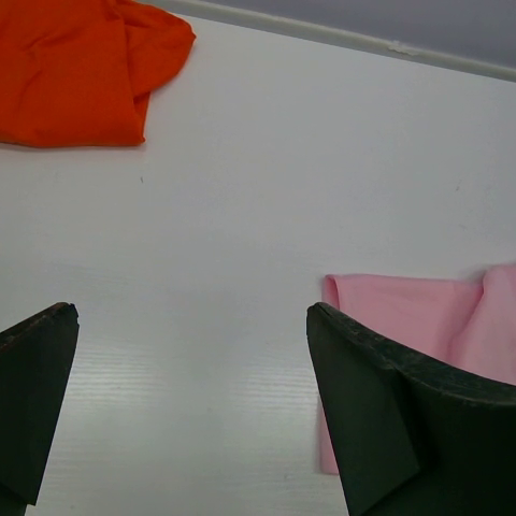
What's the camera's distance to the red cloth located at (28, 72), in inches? 16.0 inches
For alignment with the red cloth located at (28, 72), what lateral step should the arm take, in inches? left 6.7 inches
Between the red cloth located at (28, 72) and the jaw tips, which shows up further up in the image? the red cloth located at (28, 72)
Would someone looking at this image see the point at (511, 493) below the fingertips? yes
